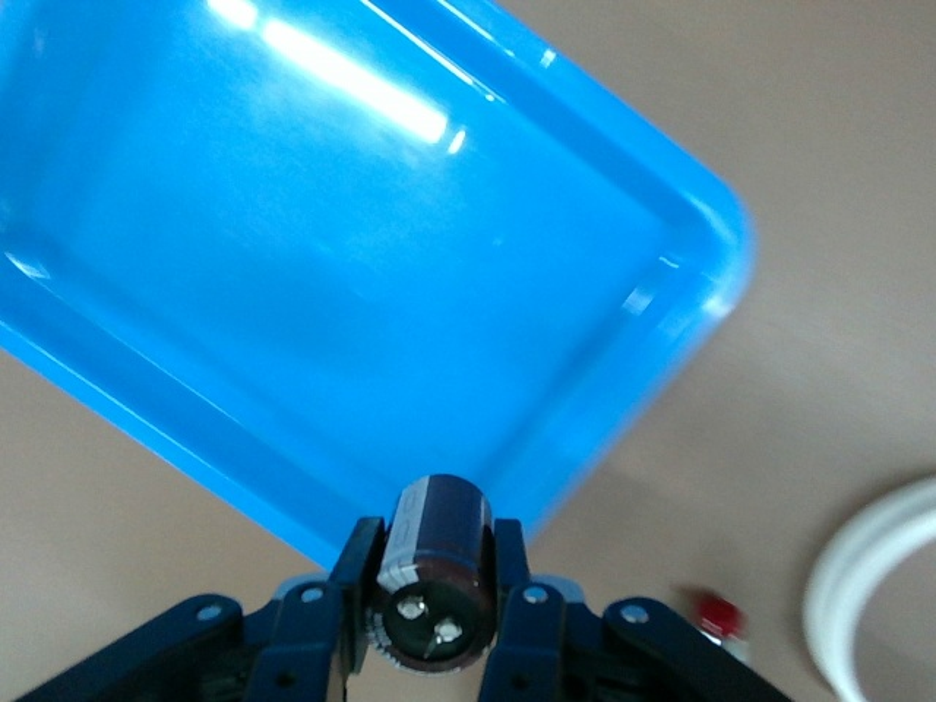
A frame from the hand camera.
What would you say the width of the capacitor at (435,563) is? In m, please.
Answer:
0.026 m
